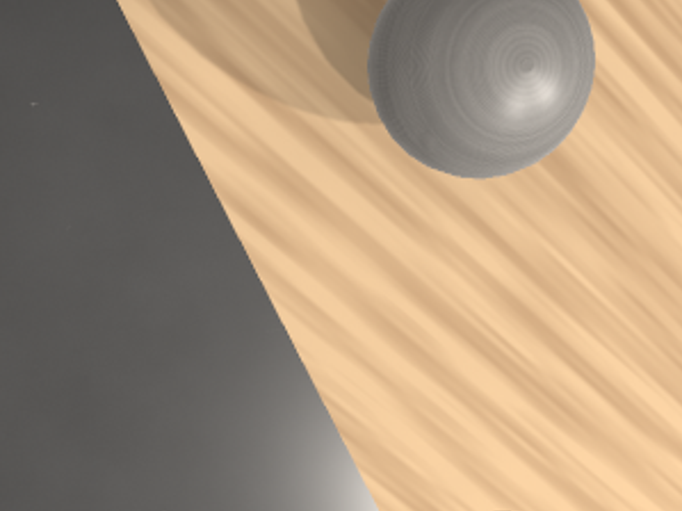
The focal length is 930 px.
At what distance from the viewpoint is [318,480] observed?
0.279 meters

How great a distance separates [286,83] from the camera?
25.4cm

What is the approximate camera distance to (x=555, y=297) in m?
0.286

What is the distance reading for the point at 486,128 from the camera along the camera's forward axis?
215 mm

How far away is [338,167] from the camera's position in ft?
0.859
